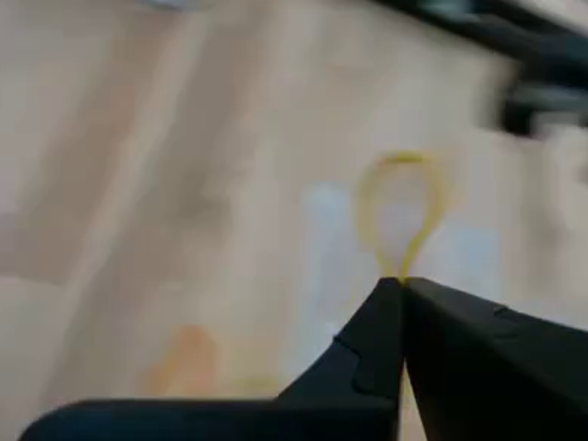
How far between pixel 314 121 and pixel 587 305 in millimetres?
292

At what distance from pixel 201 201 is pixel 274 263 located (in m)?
0.069

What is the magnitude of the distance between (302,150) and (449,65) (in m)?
0.201

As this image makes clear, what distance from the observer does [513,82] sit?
0.186 meters

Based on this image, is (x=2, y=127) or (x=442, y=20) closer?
(x=2, y=127)

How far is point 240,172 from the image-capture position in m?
0.373

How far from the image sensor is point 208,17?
424mm

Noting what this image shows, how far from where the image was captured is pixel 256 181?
0.374m

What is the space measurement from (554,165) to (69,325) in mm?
443

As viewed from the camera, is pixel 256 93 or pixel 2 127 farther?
pixel 256 93

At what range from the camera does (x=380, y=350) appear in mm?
71

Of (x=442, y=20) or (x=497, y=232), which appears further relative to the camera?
(x=442, y=20)

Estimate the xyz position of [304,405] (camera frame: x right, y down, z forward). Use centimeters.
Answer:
(0.1, 1.4, 3.7)

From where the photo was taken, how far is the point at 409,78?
1.501 feet

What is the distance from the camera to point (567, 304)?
40.1cm

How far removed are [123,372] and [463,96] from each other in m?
0.382

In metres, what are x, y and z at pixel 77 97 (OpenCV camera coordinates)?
(-0.153, -0.088, 0.365)

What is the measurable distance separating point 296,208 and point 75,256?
0.151 m

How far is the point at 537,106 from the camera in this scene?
197mm

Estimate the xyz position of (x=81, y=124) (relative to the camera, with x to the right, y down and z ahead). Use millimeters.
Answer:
(-147, -67, 358)

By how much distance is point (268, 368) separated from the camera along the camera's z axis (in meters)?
0.322

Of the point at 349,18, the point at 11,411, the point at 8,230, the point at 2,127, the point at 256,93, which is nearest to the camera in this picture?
the point at 11,411

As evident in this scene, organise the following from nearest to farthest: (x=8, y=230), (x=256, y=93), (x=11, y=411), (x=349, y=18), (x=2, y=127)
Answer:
(x=11, y=411) → (x=8, y=230) → (x=2, y=127) → (x=256, y=93) → (x=349, y=18)
